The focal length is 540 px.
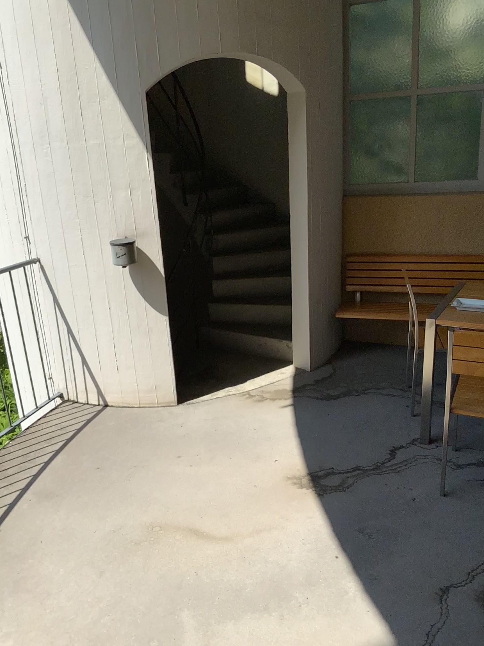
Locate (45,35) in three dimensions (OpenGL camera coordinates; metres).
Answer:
(-1.12, 1.61, -3.09)

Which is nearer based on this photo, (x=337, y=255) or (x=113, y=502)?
(x=113, y=502)

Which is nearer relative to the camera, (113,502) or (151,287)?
(113,502)

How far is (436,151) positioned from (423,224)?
0.58 m

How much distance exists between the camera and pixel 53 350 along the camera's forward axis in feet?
12.3

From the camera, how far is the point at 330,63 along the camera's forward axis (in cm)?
385

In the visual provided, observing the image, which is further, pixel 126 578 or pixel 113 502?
pixel 113 502

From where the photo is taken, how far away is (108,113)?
3.14 metres

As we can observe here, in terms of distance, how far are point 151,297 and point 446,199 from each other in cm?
244

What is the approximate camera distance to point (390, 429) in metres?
3.20

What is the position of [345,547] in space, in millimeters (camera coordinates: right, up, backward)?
(440, -974, -2262)

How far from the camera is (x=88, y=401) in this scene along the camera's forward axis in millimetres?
3764

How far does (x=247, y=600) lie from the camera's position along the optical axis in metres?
2.01

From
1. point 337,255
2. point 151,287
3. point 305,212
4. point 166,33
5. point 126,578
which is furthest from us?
point 337,255

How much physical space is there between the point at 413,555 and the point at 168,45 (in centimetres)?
290

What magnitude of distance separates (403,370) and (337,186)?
4.96 ft

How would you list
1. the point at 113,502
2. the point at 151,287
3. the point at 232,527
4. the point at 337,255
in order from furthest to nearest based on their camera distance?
the point at 337,255
the point at 151,287
the point at 113,502
the point at 232,527

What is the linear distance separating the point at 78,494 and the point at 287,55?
2.87 metres

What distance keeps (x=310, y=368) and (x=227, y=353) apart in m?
0.79

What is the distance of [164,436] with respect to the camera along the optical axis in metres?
3.25

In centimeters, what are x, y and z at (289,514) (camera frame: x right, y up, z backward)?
(23, -92, -249)

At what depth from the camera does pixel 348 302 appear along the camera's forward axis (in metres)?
4.64

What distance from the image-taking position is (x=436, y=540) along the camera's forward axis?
7.43 feet
